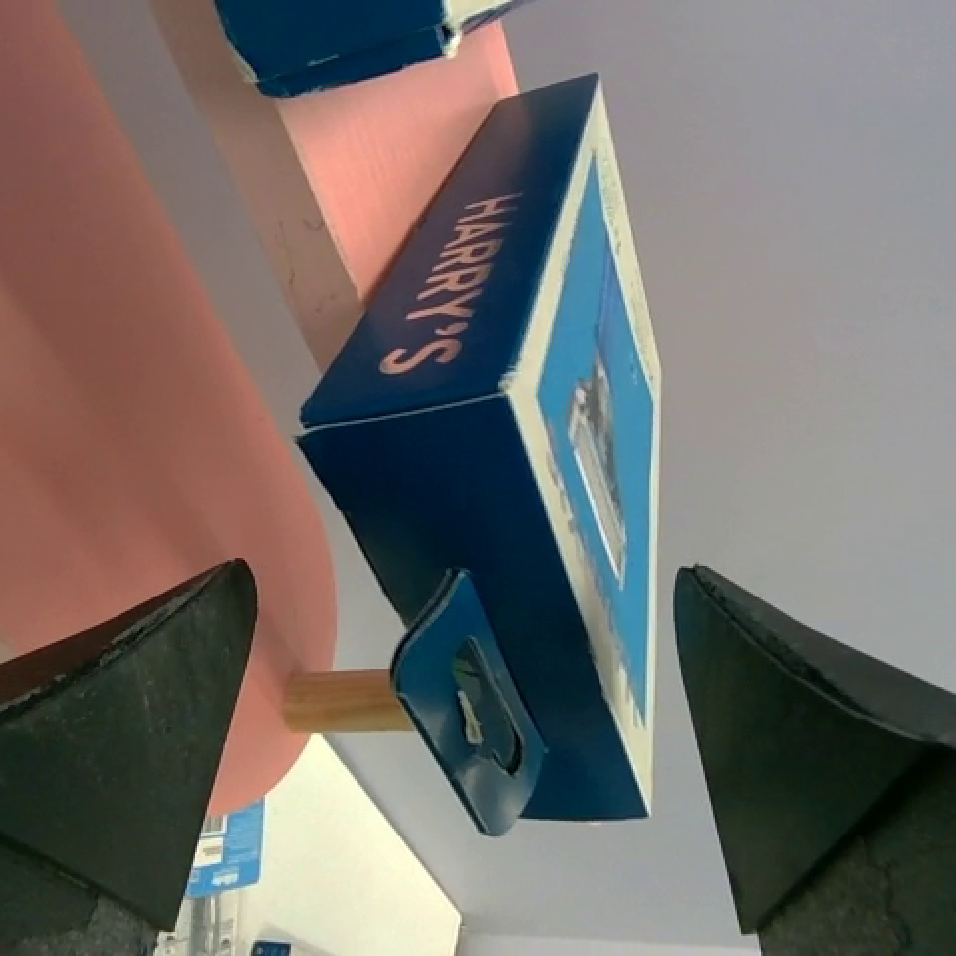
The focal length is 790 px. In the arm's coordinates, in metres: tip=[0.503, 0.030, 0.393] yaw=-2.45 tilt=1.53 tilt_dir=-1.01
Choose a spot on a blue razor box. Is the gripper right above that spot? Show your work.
Blue razor box: at (482, 419)
Spot straight below the gripper: (467, 577)
Offset right in the image ≈ -0.041 m
Offset up in the image ≈ 0.003 m
Image right, in the arm's axes = (cos(yaw), sin(yaw)) = (cos(-2.45), sin(-2.45)) = (-0.770, -0.638)
Image up, in the arm's axes = (-sin(yaw), cos(yaw)) = (0.638, -0.770)
Move = offset right * image right + offset up * image up = -0.041 * (-0.770, -0.638) + 0.003 * (0.638, -0.770) = (0.033, 0.024) m
Goal = tip + move = (0.503, 0.030) + (0.033, 0.024) = (0.536, 0.054) m
Distance to move = sqrt(0.033^2 + 0.024^2) = 0.041 m
Lined up (within 0.02 m)? 0.041 >= 0.02, so no
